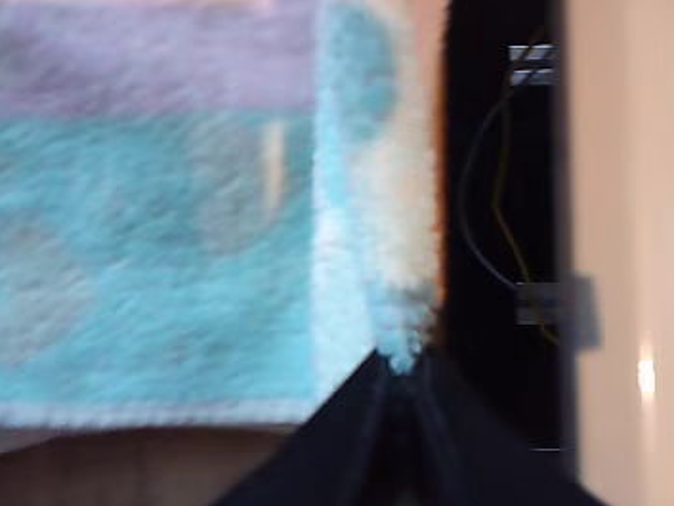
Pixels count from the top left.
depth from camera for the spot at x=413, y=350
approx. 12.9 cm
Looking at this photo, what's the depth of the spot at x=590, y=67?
approx. 22.9 cm
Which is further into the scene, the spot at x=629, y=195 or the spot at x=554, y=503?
the spot at x=629, y=195
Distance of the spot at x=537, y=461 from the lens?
approx. 9.7 cm
